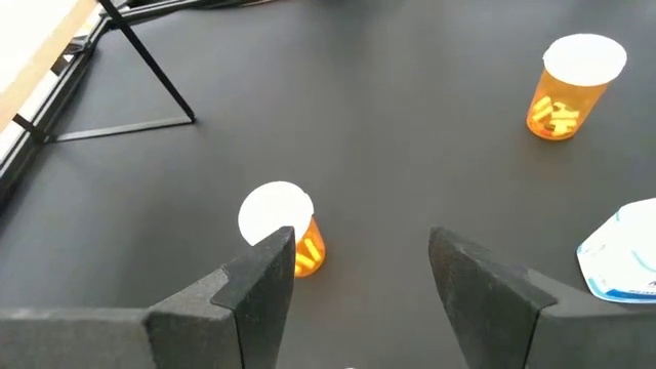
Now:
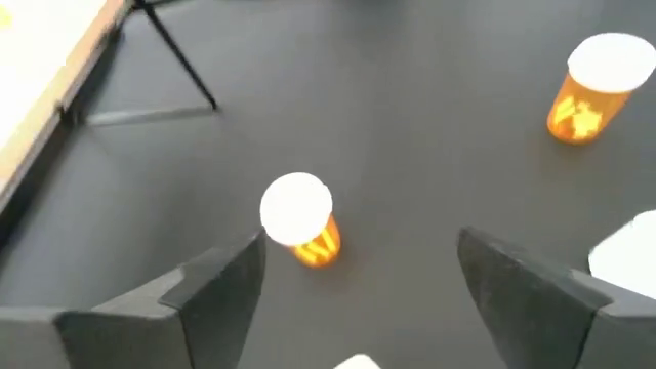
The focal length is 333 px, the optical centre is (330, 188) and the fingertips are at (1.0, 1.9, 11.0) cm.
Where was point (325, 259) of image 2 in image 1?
[310, 269]
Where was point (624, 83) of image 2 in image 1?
[599, 77]
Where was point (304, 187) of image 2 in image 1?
[285, 195]
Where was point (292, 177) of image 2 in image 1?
[272, 186]
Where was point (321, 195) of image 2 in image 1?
[302, 203]
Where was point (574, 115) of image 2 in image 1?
[552, 112]
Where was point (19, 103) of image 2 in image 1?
out of view
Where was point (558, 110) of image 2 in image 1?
[536, 108]
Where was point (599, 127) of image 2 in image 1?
[577, 122]
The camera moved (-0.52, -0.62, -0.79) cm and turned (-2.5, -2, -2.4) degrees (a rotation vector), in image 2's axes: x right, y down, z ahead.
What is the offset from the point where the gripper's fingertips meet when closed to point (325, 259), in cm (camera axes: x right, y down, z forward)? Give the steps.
Match in image 1: (310, 269)
Lens distortion: small
With the camera's turn undone = (310, 269) rotated by (2.5, 2, 2.4) degrees = (319, 253)
Shift in x = 319 − 325 = -6 px, too small to triangulate
Estimated depth ≈ 25.3 cm
Right of the camera = (x − centre x) × depth ÷ focal length = (325 − 330) × 25.3 ÷ 333 = -0.4 cm
Down from the camera = (y − centre y) × depth ÷ focal length = (259 − 188) × 25.3 ÷ 333 = 5.4 cm
From the fingertips = (right, down, depth) − fingertips = (-0.4, 5.4, 25.3) − (1.0, 1.9, 11.0) = (-1.4, 3.5, 14.3) cm
If I closed now, would that point be between the fingertips? no
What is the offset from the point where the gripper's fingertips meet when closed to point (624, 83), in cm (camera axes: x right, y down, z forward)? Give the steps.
Match in image 1: (599, 77)
Lens distortion: small
With the camera's turn undone = (599, 77) rotated by (2.5, 2, 2.4) degrees = (628, 69)
Shift in y = 69 − 83 = -14 px
Pixels from centre = 69 − 188 = -119 px
Depth = (focal length × move down − pixels from centre × move ahead) ÷ shift = (333 × (-0.62) − (-119) × (-0.79)) ÷ (-14) = (-206.46 − 94.01) ÷ (-14) = -300.47 ÷ (-14) = 21.5 cm
Right of the camera ≈ 19.3 cm
Down from the camera ≈ -6.8 cm
From the fingertips = (right, down, depth) − fingertips = (19.3, -6.8, 21.5) − (1.0, 1.9, 11.0) = (18.3, -8.7, 10.5) cm
If I closed now, would that point be between the fingertips? no
